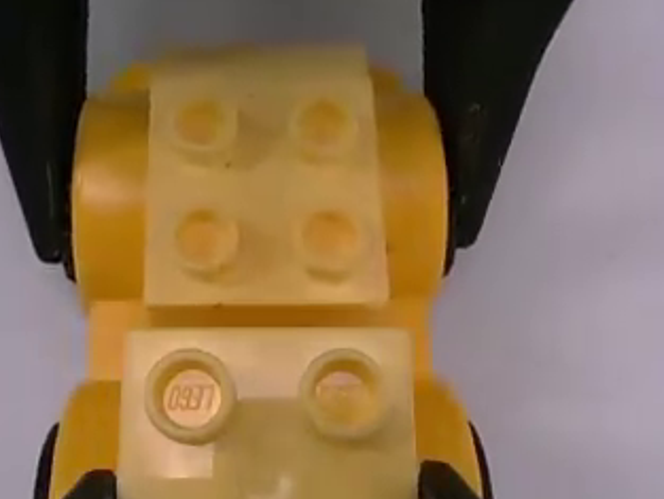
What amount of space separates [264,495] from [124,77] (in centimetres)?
6.9

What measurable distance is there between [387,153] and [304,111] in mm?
13

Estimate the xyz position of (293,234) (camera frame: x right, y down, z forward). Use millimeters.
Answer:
(-5, -2, 109)

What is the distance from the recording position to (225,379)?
0.091 m

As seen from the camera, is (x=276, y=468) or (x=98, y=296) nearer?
(x=276, y=468)

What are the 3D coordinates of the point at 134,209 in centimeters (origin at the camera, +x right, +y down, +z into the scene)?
(-2.8, -0.6, 11.5)

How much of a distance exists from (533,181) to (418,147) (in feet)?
0.158

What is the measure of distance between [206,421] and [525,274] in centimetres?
8.1

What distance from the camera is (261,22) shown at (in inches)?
6.53

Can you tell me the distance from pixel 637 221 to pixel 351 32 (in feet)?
0.216

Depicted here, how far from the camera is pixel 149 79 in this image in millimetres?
122

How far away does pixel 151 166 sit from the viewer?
110 millimetres

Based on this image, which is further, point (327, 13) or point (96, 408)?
point (327, 13)

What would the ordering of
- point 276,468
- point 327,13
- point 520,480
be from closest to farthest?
point 276,468, point 520,480, point 327,13

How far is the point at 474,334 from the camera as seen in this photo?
0.149 metres

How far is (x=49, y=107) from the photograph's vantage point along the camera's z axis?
0.111 meters

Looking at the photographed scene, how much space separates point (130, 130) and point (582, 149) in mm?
90

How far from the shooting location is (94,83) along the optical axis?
0.517ft

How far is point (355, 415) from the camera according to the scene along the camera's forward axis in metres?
0.092

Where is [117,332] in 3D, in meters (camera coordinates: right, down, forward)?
(-0.031, 0.012, 0.118)

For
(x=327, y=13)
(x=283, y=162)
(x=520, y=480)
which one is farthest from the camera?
(x=327, y=13)

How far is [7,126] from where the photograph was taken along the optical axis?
0.365 ft

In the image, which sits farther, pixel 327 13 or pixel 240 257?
pixel 327 13
